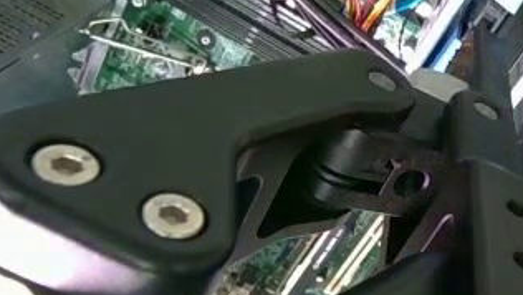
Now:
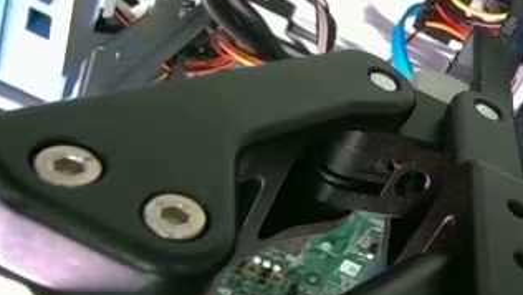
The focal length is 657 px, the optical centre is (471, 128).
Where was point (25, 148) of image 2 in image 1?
on the gripper
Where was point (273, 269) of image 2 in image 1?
hidden
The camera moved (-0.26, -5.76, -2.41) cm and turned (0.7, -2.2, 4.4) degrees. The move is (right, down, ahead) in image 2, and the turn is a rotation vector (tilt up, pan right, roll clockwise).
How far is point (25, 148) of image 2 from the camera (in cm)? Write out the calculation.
Match in image 1: it moves with the camera, so can't triangulate
Estimated depth ≈ 6.6 cm
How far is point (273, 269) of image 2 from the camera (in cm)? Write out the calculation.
Match in image 1: hidden, so can't triangulate
Estimated depth ≈ 47.5 cm
